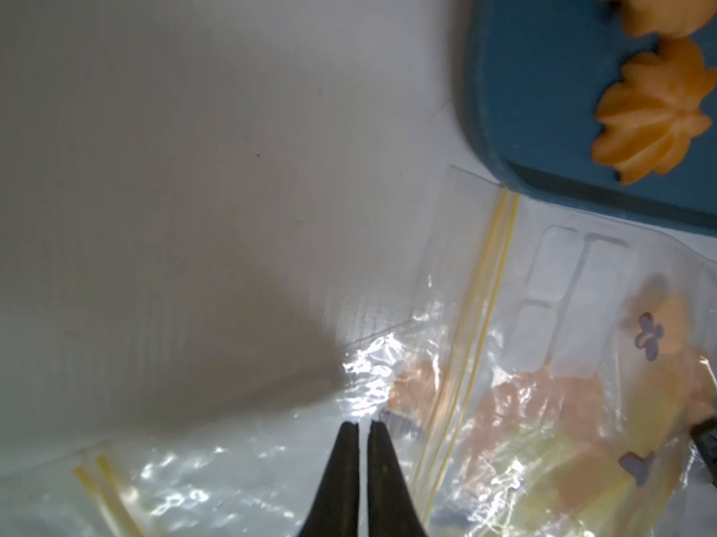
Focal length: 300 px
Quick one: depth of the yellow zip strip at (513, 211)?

Its depth is about 10.7 cm.

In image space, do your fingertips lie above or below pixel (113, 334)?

The fingertips appear below pixel (113, 334) in the image.

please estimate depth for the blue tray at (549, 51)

Somewhere near 9.2 cm.

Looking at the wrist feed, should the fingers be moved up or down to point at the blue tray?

Nudge it up.

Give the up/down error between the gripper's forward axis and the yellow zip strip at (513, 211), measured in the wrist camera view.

Jog 5.6 cm up.

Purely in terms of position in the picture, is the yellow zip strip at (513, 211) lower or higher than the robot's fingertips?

The yellow zip strip at (513, 211) is higher in the picture.

